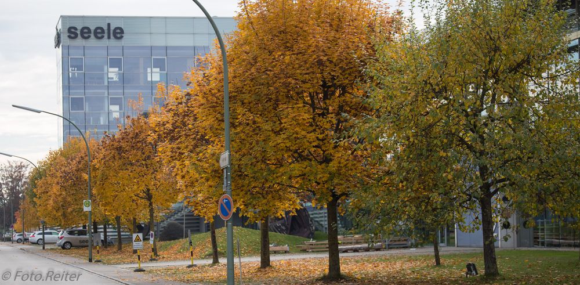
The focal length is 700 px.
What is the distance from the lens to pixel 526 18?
16906 mm

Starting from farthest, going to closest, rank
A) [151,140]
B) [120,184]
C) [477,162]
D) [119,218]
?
[119,218]
[120,184]
[151,140]
[477,162]

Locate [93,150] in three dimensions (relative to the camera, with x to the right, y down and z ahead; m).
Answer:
(-14.92, 0.57, 52.94)

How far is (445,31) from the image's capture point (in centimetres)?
1725

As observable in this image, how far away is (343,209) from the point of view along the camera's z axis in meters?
19.6

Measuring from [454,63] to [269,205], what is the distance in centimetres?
721

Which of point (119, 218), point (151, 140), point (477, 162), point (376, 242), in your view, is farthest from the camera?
point (119, 218)

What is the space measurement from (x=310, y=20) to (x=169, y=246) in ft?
98.4

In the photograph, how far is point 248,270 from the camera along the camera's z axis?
26.8m

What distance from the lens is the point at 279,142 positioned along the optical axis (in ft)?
61.7

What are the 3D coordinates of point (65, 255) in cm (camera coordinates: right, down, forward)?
(-1486, 748, 4603)

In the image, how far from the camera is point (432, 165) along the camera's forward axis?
15992 millimetres

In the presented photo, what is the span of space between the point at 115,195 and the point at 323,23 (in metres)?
24.1

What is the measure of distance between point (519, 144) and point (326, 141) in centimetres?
578

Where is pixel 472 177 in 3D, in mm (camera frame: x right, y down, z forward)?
(4282, 828, 16297)

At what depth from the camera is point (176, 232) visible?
6009cm

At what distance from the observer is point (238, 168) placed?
2036 cm

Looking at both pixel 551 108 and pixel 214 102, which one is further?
pixel 214 102

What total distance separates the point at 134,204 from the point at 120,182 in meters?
2.01

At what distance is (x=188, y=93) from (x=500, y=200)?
1352 centimetres

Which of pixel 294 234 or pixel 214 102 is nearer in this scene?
pixel 214 102

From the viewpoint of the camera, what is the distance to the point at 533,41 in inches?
647

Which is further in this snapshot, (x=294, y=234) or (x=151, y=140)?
(x=294, y=234)
